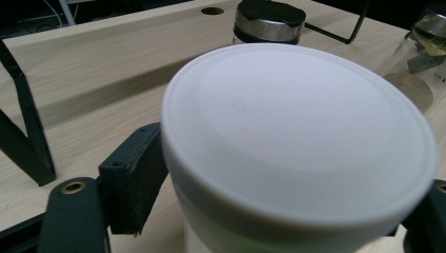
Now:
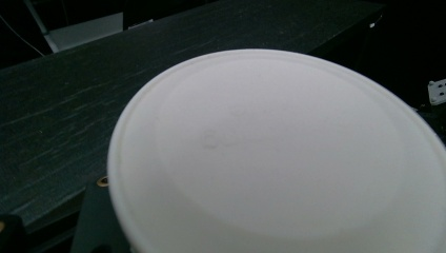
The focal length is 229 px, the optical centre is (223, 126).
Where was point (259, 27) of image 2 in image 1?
out of view
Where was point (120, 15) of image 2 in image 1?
out of view
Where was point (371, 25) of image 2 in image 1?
out of view
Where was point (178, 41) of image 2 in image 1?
out of view
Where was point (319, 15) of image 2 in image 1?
out of view
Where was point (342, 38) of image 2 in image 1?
out of view
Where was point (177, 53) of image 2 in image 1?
out of view
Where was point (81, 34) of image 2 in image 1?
out of view
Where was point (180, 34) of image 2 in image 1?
out of view
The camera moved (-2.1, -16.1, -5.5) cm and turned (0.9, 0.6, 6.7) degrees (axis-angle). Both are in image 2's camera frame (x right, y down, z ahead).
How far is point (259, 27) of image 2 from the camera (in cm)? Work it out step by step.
Match in image 1: out of view, so can't triangulate
Estimated depth ≈ 27.0 cm
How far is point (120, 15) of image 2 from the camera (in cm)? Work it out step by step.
Match in image 1: out of view, so can't triangulate
Estimated depth ≈ 175.6 cm
